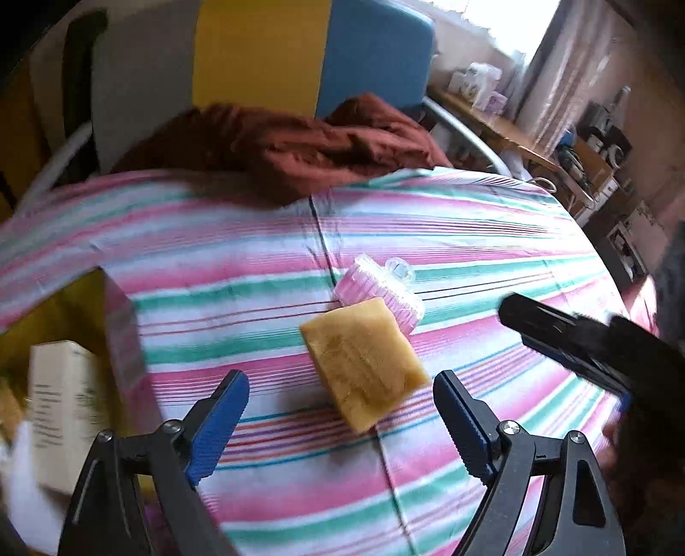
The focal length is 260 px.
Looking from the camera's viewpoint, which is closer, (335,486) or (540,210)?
(335,486)

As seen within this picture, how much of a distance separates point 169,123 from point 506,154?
1.115 metres

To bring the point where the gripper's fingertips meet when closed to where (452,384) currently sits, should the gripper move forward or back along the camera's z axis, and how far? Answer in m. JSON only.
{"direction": "back", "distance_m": 0.031}

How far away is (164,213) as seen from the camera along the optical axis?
0.220 metres

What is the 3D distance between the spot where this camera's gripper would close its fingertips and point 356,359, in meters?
0.016

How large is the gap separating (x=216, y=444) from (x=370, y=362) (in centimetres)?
9.2

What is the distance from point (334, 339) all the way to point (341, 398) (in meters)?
0.034

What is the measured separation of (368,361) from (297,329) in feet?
0.219

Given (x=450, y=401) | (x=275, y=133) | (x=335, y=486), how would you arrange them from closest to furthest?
(x=450, y=401)
(x=335, y=486)
(x=275, y=133)

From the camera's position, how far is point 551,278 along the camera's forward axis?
31.1 cm

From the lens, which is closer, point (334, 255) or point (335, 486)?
point (335, 486)

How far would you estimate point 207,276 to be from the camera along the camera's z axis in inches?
7.72

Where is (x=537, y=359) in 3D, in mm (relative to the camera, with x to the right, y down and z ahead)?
(215, 65, 225)

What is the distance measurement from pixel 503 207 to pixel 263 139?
0.390 metres

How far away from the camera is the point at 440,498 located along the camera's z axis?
0.461 feet

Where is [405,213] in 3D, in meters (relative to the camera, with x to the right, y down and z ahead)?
(0.075, -0.101, 0.290)

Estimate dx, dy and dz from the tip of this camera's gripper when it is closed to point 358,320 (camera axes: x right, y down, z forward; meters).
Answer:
(0.010, -0.023, 0.019)

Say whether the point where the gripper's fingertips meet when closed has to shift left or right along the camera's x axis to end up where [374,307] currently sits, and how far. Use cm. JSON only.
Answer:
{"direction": "right", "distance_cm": 2.0}

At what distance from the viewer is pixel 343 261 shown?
9.12 inches

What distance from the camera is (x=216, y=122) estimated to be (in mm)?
234

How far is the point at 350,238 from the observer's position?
24.9cm

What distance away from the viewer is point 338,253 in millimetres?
235

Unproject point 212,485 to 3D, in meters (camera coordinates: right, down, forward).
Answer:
(-0.082, 0.118, 0.122)

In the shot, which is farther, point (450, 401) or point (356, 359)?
point (356, 359)

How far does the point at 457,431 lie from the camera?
0.086 m

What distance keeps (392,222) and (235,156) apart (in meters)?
0.186

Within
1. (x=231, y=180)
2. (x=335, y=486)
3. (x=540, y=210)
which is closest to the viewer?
(x=335, y=486)
